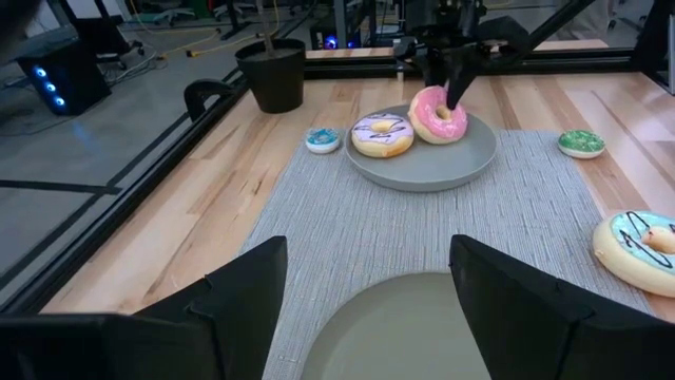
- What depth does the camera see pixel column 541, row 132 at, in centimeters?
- 47.1 cm.
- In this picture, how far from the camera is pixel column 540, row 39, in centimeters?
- 58.9 cm.
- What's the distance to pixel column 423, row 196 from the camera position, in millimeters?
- 393 mm.
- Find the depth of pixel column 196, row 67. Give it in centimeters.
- 360.6 cm.
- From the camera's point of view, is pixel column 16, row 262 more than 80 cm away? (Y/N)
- Y.
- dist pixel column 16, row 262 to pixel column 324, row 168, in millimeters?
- 1906 mm.
